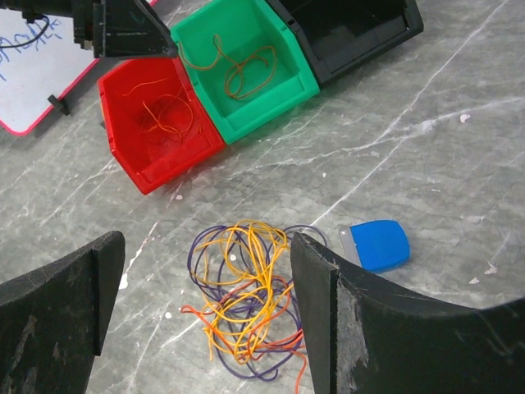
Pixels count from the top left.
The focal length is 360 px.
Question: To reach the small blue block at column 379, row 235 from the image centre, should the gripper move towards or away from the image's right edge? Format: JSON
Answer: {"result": "towards"}

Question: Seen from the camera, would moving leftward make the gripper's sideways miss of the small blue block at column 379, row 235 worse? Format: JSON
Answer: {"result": "yes"}

